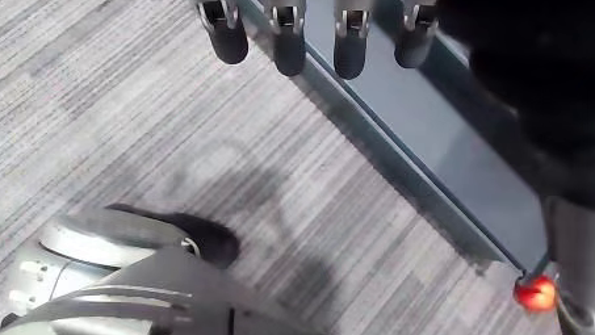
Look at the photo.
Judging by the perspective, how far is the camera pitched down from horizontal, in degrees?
80
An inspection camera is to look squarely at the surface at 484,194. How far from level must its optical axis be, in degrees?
84
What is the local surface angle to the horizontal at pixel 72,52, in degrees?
0
